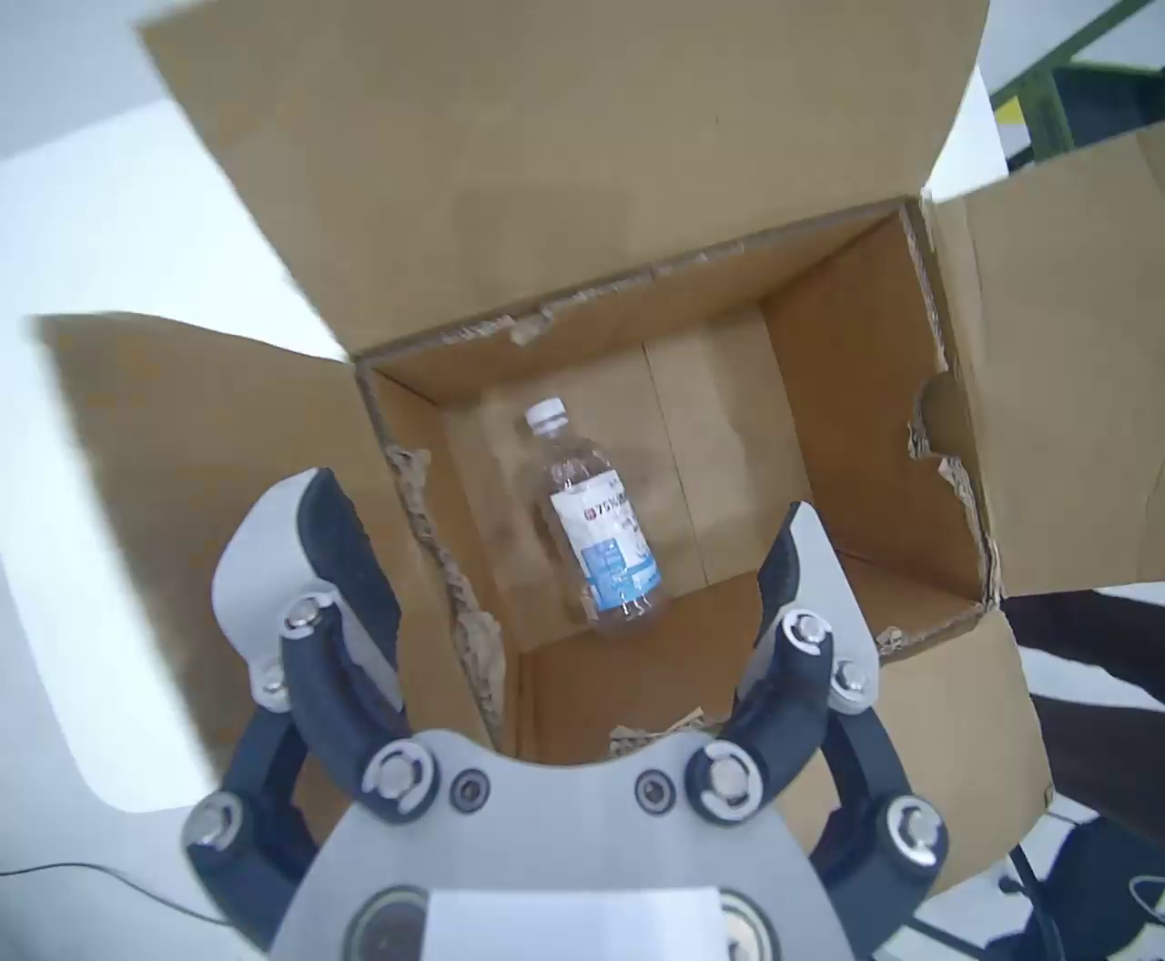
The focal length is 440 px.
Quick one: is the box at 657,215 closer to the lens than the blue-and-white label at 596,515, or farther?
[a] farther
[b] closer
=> [b]
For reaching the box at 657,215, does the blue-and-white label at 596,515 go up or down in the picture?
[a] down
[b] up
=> [b]
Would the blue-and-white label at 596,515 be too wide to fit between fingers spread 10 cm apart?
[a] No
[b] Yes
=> [a]
